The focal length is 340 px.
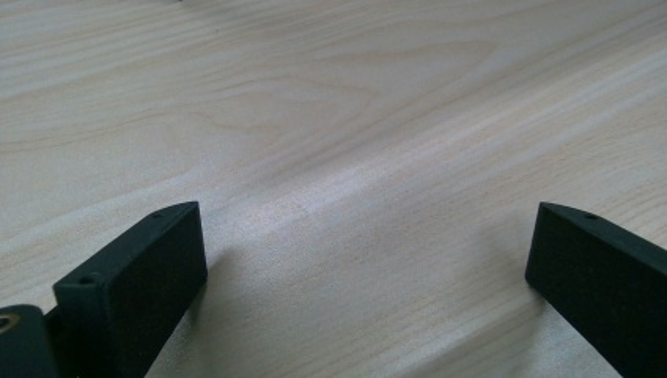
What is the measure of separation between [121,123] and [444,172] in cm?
14.6

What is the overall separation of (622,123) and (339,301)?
149mm

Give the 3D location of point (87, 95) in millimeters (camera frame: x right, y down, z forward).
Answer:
(-119, -45, 164)

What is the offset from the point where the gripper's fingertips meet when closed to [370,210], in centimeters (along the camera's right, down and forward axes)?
(0.5, 0.1, 1.9)

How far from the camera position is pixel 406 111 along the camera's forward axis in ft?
0.509

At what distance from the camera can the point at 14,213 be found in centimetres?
13.2

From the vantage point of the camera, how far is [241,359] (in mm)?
107

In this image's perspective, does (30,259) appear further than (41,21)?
No

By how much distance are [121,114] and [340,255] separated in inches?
4.82

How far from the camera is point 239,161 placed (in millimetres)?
146

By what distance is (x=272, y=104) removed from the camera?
0.523ft

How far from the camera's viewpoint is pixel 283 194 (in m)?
0.136

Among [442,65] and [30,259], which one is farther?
[442,65]

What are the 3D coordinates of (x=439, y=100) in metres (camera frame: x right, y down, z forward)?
(0.049, -0.041, 0.158)

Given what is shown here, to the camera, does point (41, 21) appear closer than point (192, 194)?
No

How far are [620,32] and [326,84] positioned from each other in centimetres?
16.1

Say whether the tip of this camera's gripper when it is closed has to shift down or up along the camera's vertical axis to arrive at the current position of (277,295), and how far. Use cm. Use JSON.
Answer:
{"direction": "down", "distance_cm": 2.9}

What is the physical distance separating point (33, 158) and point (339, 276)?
13.9 cm

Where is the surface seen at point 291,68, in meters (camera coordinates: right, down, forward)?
(-0.021, -0.059, 0.168)

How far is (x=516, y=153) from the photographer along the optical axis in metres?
0.145

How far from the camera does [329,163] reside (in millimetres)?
142

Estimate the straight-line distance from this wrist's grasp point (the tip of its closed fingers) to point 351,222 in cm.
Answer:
1.7

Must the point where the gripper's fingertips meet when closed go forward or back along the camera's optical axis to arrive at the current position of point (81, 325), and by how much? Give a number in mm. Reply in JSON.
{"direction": "back", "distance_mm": 54}

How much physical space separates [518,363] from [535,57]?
144 mm

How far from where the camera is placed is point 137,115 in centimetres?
15.8
